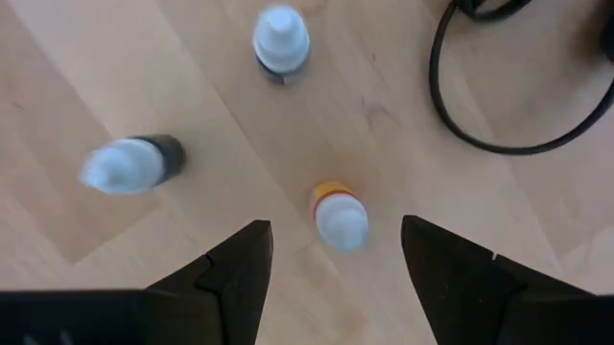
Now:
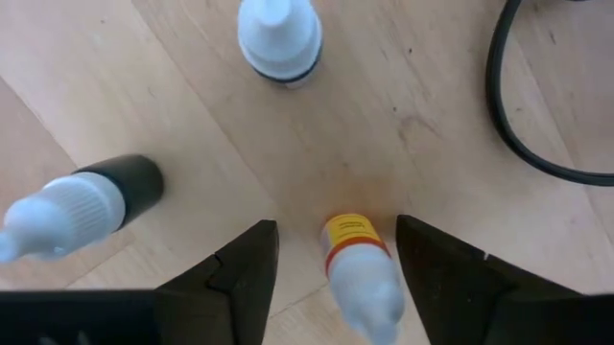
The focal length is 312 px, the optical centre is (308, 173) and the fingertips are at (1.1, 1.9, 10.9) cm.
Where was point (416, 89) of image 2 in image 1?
[379, 86]
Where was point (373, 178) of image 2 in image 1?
[349, 155]
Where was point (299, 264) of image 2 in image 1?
[293, 225]
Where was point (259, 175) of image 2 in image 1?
[260, 153]
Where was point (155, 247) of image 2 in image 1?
[176, 212]
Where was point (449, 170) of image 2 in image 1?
[406, 148]
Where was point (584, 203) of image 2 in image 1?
[509, 174]
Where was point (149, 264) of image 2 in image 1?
[170, 225]
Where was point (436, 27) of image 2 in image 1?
[394, 41]
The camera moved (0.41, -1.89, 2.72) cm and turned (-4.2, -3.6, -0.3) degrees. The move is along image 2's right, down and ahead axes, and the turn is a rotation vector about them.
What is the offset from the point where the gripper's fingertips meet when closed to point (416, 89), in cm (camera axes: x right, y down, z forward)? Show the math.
In image 1: (379, 86)
Lens distortion: small
With the camera's turn undone = (379, 86) rotated by (4.2, 3.6, 0.3) degrees = (402, 60)
Parallax in y = 60 - 89 = -29 px
Pixels from centre = 60 - 173 = -113 px
Depth = (focal length * move down - pixels from centre * move ahead) / parallax = (312 * (-1.89) - (-113) * 2.72) / (-29) = (-589.68 - (-307.36)) / (-29) = -282.32 / (-29) = 9.7 cm
Right of the camera = (x - centre x) * depth / focal length = (416 - 308) * 9.7 / 312 = 3.4 cm
Down from the camera = (y - centre y) * depth / focal length = (89 - 173) * 9.7 / 312 = -2.6 cm
Offset = (right, down, depth) - fingertips = (3.4, -2.6, 9.7) - (1.1, 1.9, 10.9) = (2.3, -4.5, -1.2) cm
Is that point where the fingertips would close? no
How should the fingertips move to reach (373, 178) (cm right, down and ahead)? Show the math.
In image 1: (349, 155)
Lens distortion: small
With the camera's turn undone = (349, 155) rotated by (4.2, 3.6, 0.3) degrees = (370, 132)
Parallax in y = 132 - 178 = -46 px
Pixels from centre = 132 - 173 = -41 px
Depth = (focal length * move down - pixels from centre * move ahead) / parallax = (312 * (-1.89) - (-41) * 2.72) / (-46) = (-589.68 - (-111.52)) / (-46) = -478.16 / (-46) = 10.4 cm
Right of the camera = (x - centre x) * depth / focal length = (373 - 308) * 10.4 / 312 = 2.2 cm
Down from the camera = (y - centre y) * depth / focal length = (178 - 173) * 10.4 / 312 = 0.2 cm
Offset = (right, down, depth) - fingertips = (2.2, 0.2, 10.4) - (1.1, 1.9, 10.9) = (1.1, -1.7, -0.5) cm
Is that point where the fingertips would close? maybe
